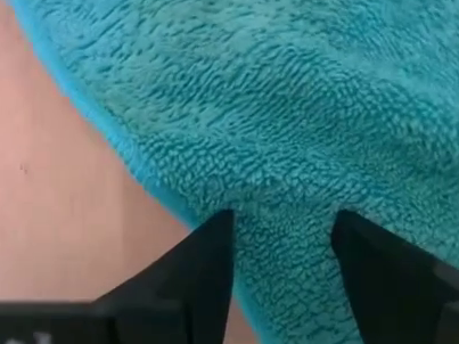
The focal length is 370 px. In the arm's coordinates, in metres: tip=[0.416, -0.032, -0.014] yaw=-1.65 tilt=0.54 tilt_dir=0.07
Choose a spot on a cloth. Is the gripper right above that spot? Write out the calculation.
Cloth: at (280, 237)
Where the gripper would land: (286, 237)
Error right in the picture ~ -0.002 m
Error up in the picture ~ 0.000 m
Picture right, in the arm's axes = (cos(yaw), sin(yaw)) = (cos(-1.65), sin(-1.65)) = (-0.079, -0.997)
Picture up, in the arm's axes = (-sin(yaw), cos(yaw)) = (0.997, -0.079)
Move = error right * picture right + error up * picture up = -0.002 * (-0.079, -0.997) + 0.000 * (0.997, -0.079) = (0.000, 0.002) m
Target = tip + move = (0.416, -0.032) + (0.000, 0.002) = (0.416, -0.030) m
Distance to move = sqrt(0.000**2 + 0.002**2) = 0.002 m
Lined up (within 0.02 m)? 0.002 < 0.02, so yes
